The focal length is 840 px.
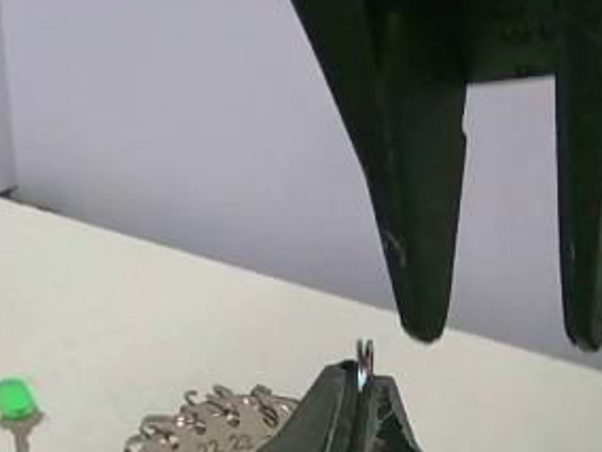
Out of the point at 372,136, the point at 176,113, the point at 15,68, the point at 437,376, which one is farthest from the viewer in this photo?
the point at 15,68

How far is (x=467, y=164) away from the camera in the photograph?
0.71 m

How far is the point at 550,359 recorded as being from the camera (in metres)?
0.68

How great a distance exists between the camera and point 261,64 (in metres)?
0.76

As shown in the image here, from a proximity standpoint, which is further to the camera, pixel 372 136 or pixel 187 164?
pixel 187 164

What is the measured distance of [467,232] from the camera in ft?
2.39

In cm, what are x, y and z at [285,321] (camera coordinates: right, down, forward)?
(-1.2, 8.1, 70.4)

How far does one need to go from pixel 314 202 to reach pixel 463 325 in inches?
7.05

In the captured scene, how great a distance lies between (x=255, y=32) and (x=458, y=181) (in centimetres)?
56.8

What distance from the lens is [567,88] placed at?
0.16 m

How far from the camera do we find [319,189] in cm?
77.8

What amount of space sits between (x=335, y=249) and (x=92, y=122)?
0.917ft

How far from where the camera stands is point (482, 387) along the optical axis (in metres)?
0.64

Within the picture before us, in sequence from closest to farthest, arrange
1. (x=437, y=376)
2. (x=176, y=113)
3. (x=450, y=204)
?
(x=450, y=204), (x=437, y=376), (x=176, y=113)

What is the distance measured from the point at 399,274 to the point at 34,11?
744 mm

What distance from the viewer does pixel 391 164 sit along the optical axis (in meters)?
0.18

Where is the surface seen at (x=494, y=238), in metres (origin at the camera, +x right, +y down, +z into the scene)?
(0.170, 0.011, 0.718)

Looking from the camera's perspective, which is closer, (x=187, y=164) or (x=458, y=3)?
(x=458, y=3)

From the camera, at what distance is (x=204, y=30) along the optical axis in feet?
2.54

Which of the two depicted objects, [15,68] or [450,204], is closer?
[450,204]

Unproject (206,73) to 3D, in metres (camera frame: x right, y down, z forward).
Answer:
(-0.084, -0.138, 0.789)

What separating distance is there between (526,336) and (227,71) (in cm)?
36.1

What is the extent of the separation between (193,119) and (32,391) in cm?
31.6
